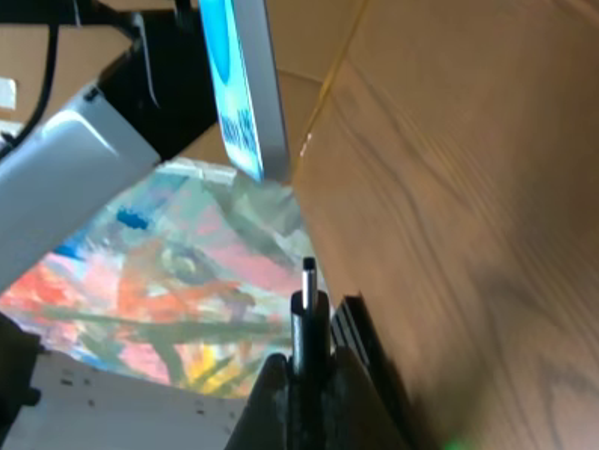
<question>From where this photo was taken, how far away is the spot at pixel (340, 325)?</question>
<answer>63.4 cm</answer>
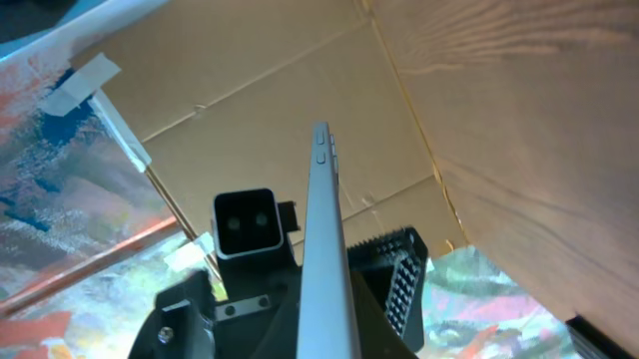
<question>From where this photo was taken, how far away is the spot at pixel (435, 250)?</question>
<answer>83.9 cm</answer>
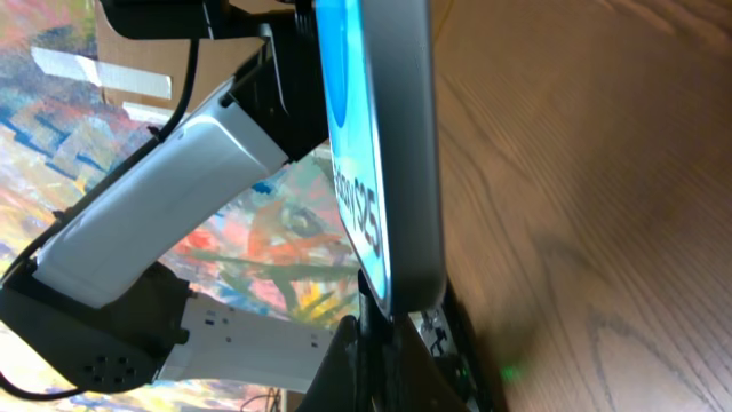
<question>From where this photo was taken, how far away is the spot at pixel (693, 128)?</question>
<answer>28.3 cm</answer>
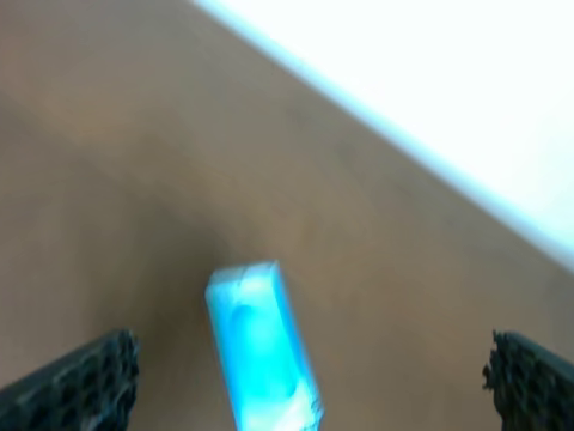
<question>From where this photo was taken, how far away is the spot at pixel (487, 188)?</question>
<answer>66.2 cm</answer>
